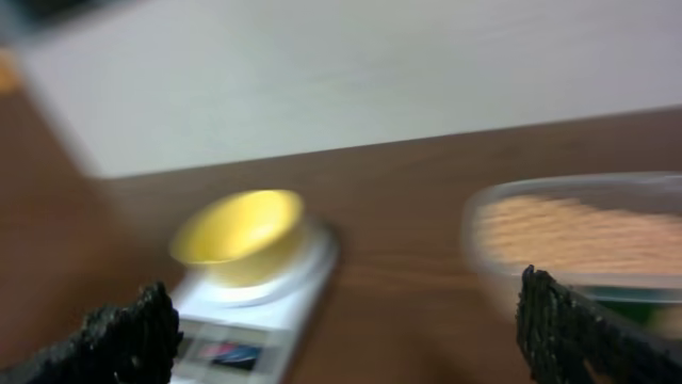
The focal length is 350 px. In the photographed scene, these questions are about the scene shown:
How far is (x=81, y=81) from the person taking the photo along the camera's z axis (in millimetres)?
790

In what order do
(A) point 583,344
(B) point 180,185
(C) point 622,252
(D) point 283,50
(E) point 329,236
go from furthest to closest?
(B) point 180,185, (D) point 283,50, (E) point 329,236, (C) point 622,252, (A) point 583,344

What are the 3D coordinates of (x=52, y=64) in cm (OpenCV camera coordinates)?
(-65.7, -28.9, 78.9)

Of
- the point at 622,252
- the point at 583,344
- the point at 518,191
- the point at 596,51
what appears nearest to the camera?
the point at 583,344

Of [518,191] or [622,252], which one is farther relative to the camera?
[518,191]

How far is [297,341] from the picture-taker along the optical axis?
31.3 cm

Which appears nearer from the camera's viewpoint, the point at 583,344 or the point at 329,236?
the point at 583,344

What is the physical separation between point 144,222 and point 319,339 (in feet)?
1.577

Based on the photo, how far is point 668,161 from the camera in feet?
1.250

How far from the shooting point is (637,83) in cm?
48.0

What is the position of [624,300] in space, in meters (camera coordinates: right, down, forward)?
(0.166, 0.064, 0.198)

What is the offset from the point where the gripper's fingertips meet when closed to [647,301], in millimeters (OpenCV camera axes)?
(175, 28, 99)

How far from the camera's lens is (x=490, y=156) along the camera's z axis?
49.5cm

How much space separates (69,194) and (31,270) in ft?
1.281

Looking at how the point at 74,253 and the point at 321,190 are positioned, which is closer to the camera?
the point at 321,190

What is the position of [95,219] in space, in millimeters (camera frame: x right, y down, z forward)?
(-514, 62, 727)

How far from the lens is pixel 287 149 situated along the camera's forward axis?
714mm

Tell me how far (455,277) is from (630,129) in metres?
0.350

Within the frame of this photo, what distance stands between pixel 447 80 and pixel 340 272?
362 millimetres

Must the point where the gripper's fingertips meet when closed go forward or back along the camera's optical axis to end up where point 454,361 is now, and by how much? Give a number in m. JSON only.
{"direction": "forward", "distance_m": 0.162}

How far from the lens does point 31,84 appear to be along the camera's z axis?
0.848 meters

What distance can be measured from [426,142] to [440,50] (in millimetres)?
146

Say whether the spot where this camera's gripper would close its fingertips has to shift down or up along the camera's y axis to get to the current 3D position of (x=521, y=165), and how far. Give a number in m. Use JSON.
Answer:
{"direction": "up", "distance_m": 0.067}

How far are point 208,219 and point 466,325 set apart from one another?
0.929 feet

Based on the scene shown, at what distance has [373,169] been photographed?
0.560m

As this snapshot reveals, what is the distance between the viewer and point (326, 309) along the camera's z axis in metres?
0.336

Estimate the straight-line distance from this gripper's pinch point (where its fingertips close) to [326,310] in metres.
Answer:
0.254
